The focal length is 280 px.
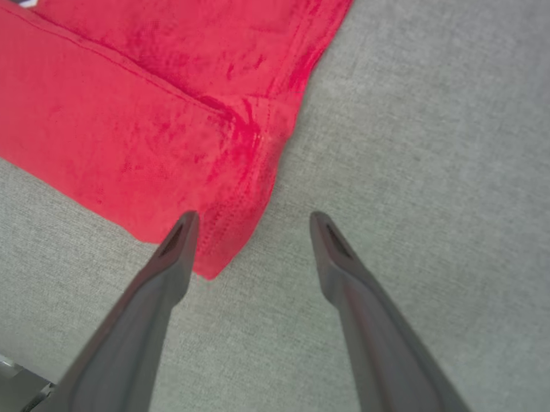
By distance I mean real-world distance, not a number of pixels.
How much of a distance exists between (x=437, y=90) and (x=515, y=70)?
1.54 inches

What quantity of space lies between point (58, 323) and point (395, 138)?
0.695ft

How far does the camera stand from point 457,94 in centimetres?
13.5

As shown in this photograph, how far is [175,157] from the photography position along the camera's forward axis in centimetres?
13.2

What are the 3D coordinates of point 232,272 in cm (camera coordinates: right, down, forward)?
(-2.2, 3.4, 14.3)

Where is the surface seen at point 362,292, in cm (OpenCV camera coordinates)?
(2.3, 2.3, 7.6)

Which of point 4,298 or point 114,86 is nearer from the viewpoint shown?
point 114,86

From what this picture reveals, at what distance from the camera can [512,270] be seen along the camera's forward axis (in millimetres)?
147

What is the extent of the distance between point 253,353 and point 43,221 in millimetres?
135

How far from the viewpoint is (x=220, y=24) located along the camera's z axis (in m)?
0.124

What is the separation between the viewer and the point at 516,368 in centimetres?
15.5

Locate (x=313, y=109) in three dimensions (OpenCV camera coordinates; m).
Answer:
(0.018, -0.045, 0.133)

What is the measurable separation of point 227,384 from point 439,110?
0.180 m

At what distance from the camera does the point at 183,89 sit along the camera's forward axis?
12.9 centimetres

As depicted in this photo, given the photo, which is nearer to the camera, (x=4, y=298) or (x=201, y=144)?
(x=201, y=144)

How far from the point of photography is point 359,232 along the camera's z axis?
0.462 feet

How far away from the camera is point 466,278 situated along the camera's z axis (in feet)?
0.480

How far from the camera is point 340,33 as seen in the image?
0.130 meters

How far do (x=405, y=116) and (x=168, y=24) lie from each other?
0.118 m

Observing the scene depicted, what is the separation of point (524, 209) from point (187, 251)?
161 millimetres
